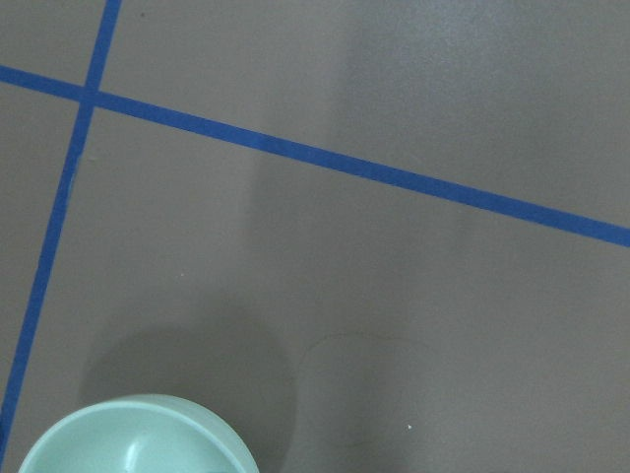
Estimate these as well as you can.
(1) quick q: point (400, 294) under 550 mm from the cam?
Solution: yes
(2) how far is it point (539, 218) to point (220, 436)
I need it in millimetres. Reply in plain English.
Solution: They're about 202 mm apart.
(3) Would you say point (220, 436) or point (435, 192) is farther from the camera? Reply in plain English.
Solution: Point (435, 192) sits farther back.
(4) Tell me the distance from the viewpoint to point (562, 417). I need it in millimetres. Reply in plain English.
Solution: 248 mm from the camera.
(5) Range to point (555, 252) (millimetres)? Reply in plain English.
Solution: Approximately 249 mm.
